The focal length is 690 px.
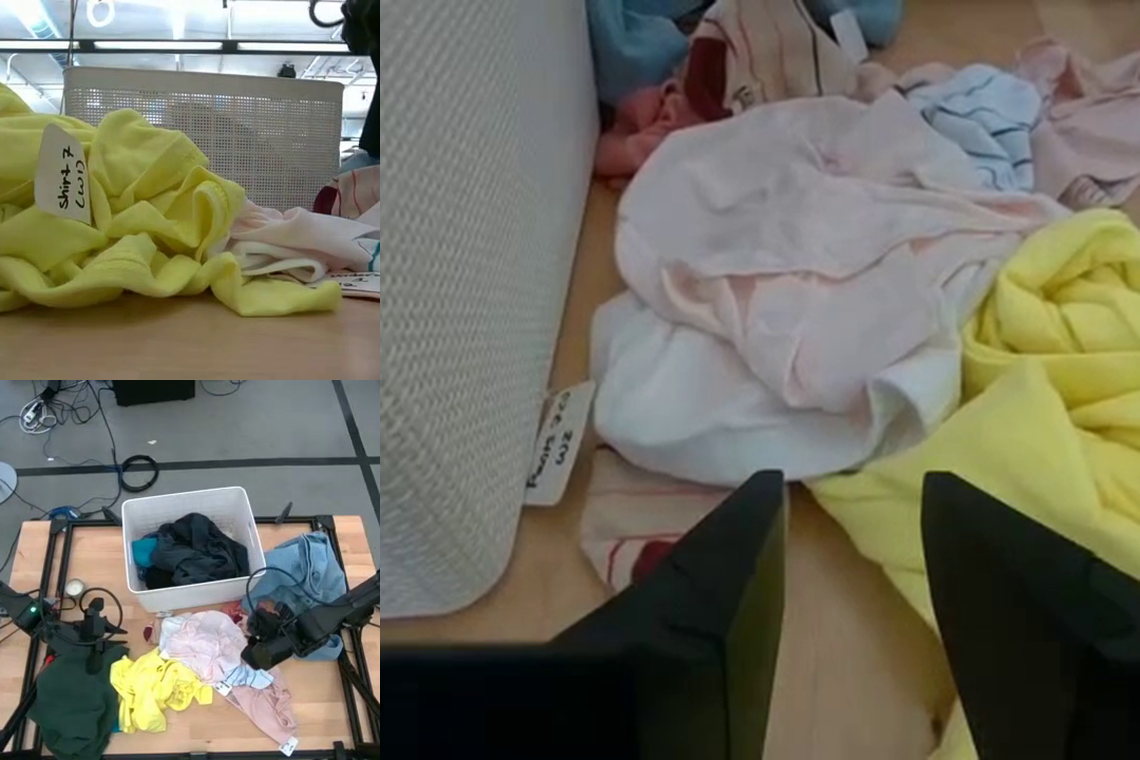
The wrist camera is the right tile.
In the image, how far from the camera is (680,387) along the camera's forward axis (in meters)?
0.260

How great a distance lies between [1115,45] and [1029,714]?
0.591m

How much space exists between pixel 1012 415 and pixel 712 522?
13.9 centimetres

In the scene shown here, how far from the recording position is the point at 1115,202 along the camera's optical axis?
38.2cm

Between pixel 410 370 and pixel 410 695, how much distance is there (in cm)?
15.1

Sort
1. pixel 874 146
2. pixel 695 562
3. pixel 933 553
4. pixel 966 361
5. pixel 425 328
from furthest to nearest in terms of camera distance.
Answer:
pixel 874 146 → pixel 966 361 → pixel 425 328 → pixel 933 553 → pixel 695 562

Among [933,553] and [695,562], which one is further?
[933,553]

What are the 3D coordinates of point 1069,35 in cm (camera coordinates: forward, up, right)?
(53.2, 27.5, 24.7)

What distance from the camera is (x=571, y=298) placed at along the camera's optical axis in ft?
1.123

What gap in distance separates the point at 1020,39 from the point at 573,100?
1.224 ft

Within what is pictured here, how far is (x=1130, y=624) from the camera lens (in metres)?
0.059

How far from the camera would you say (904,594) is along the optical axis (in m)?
0.219

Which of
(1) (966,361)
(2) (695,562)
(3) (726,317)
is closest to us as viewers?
(2) (695,562)

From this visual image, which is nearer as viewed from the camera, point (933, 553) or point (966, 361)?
point (933, 553)

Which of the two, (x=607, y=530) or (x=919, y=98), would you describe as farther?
(x=919, y=98)

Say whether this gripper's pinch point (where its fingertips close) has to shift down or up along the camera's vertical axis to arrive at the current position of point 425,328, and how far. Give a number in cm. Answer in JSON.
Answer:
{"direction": "up", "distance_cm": 3.3}

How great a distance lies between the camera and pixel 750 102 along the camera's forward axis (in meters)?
0.404

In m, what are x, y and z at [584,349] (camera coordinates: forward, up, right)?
(0.320, 0.014, -0.081)

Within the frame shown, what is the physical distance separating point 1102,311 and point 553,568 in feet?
0.690

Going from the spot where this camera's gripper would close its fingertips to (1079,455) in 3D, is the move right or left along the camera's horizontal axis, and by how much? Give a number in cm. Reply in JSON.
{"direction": "right", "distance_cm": 7.2}

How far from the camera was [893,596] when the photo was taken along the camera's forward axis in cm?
24.0

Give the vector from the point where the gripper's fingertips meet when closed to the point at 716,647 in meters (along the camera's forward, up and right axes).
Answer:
(-0.051, -0.002, -0.019)

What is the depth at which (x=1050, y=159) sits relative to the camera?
1.290 ft

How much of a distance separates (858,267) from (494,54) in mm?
155

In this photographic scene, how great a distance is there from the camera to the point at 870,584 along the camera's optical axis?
24.4 centimetres

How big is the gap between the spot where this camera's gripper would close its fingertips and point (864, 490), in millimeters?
124

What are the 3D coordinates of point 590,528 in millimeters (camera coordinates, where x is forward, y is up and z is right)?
(257, -55, -63)
